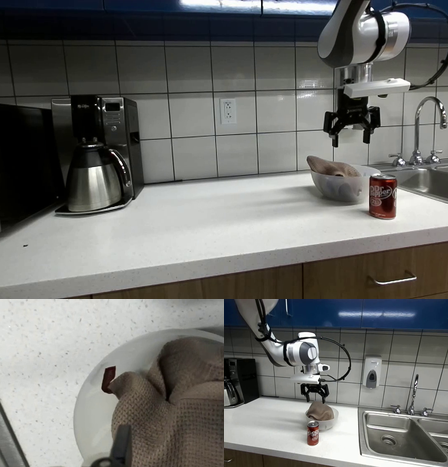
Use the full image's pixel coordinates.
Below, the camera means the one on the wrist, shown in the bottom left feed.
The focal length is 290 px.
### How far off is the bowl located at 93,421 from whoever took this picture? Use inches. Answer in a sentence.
From where the picture was taken, the bowl located at 93,421 is about 11.9 inches away.

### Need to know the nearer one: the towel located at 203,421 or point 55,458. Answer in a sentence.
Of point 55,458 and the towel located at 203,421, the one nearer the lens is the towel located at 203,421.

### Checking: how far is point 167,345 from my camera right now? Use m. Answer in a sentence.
From where the picture was taken, point 167,345 is about 0.292 meters away.

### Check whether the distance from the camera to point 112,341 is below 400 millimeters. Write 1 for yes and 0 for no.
1

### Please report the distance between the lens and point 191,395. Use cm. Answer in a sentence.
Seen from the camera, point 191,395 lies at a depth of 25.5 centimeters.

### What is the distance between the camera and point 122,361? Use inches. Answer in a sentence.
The distance between the lens and point 122,361 is 11.6 inches.

